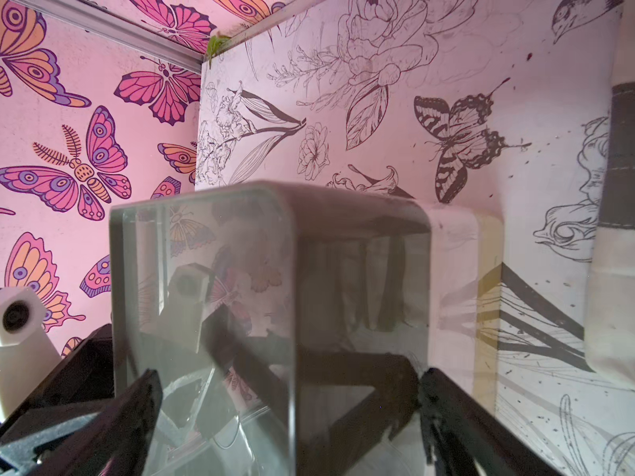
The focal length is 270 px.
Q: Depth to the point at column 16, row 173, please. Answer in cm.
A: 42.2 cm
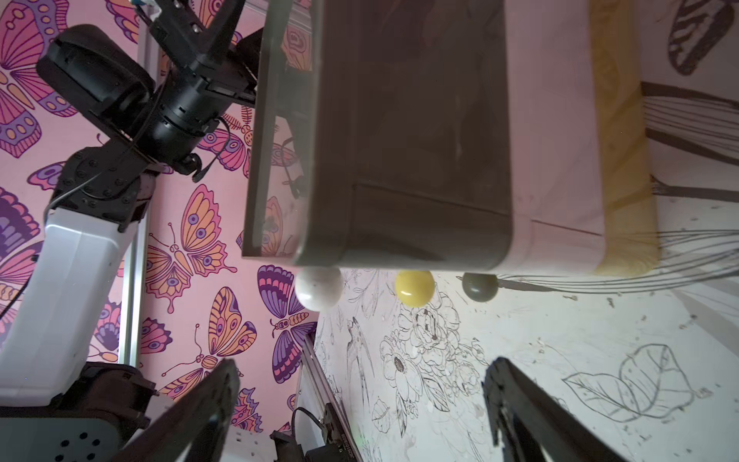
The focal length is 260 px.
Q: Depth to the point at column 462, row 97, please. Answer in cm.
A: 8.1 cm
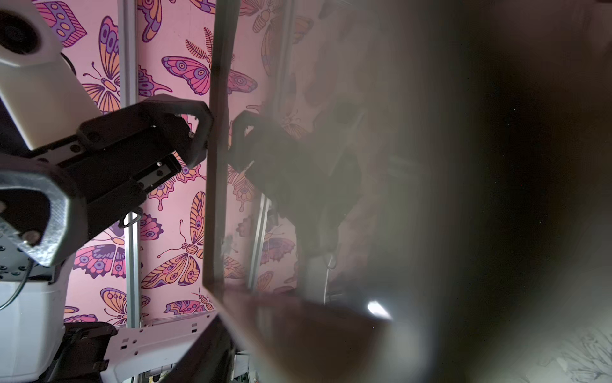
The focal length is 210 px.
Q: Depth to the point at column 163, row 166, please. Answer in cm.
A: 20.2 cm
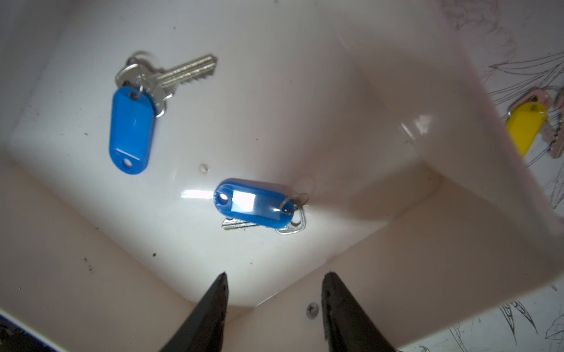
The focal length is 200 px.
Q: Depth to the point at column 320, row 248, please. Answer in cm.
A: 13.0 cm
